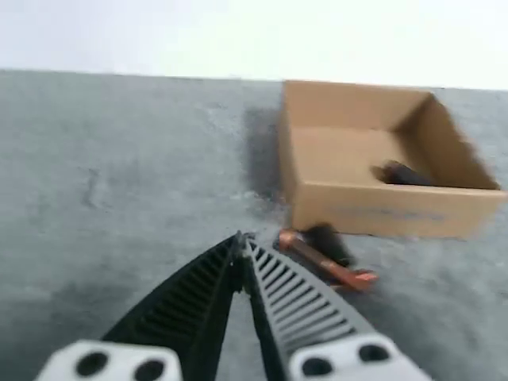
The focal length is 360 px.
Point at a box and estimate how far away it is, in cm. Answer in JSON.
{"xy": [341, 130], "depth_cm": 38.5}
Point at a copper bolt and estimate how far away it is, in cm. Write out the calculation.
Location: (359, 279)
Edges: (278, 235), (369, 284)
Size in pixels = sqrt((369 - 278)^2 + (284 - 235)^2) = 103 px
True size: about 7.0 cm
Depth = focal length * true size / size in pixels = 360 * 7.0 / 103 = 24.5 cm
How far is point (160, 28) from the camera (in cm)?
40.9
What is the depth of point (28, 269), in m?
0.236
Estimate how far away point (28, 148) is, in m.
0.330
